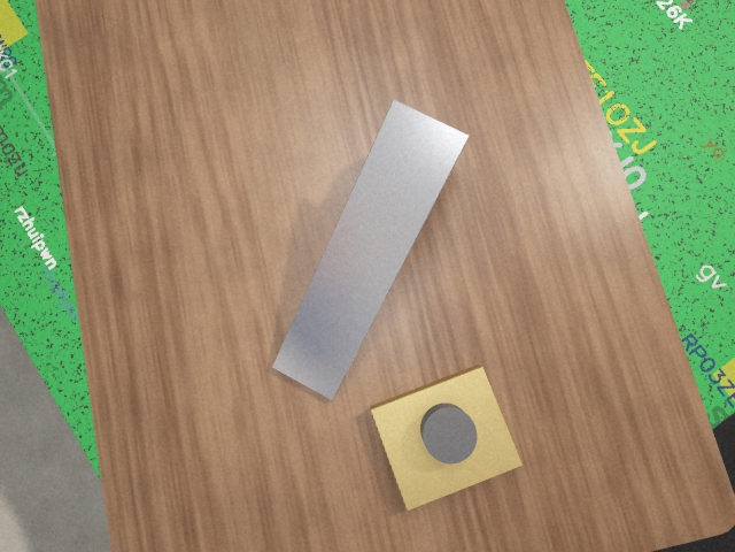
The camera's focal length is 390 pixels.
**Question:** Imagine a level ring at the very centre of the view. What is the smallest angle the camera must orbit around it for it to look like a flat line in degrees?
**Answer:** 82 deg

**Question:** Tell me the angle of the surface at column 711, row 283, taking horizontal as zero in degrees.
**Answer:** 0 deg

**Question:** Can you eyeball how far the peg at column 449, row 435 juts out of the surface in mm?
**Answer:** 14 mm

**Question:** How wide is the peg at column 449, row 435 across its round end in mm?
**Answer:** 34 mm

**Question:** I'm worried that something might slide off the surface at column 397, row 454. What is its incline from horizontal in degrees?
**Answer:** 0 deg

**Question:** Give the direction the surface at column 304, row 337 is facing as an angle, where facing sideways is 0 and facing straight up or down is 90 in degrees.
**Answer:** 69 deg

